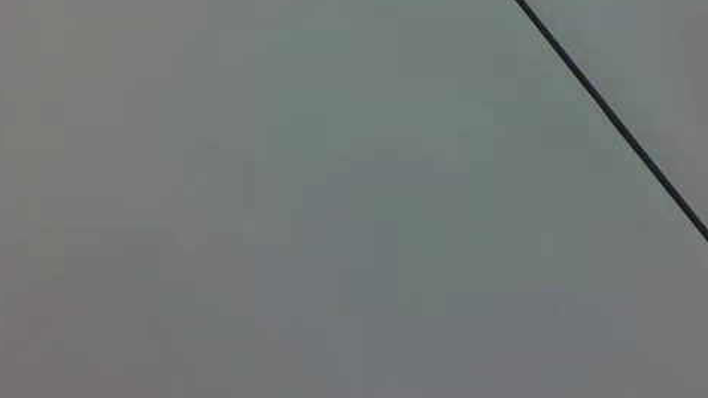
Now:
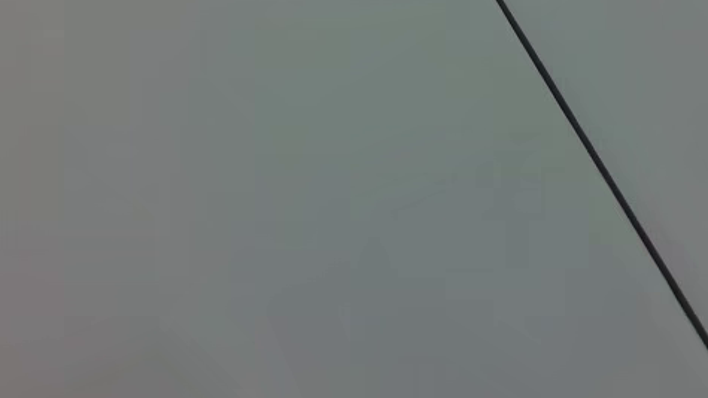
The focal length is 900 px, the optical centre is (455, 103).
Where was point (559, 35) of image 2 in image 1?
out of view
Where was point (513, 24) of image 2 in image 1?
out of view
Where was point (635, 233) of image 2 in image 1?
[569, 70]
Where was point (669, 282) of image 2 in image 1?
[606, 110]
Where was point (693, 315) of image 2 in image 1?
[631, 137]
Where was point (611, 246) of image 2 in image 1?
[548, 86]
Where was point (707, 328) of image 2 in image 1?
[644, 147]
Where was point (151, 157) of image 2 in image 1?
[85, 65]
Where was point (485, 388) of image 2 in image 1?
[445, 232]
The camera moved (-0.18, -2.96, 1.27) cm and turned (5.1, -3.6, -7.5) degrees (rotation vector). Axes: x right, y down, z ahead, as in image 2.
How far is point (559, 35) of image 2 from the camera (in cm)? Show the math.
Same point in image 1: out of view, so can't triangulate
Estimated depth ≈ 48.1 cm
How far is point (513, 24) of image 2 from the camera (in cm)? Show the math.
Same point in image 1: out of view, so can't triangulate
Estimated depth ≈ 49.2 cm
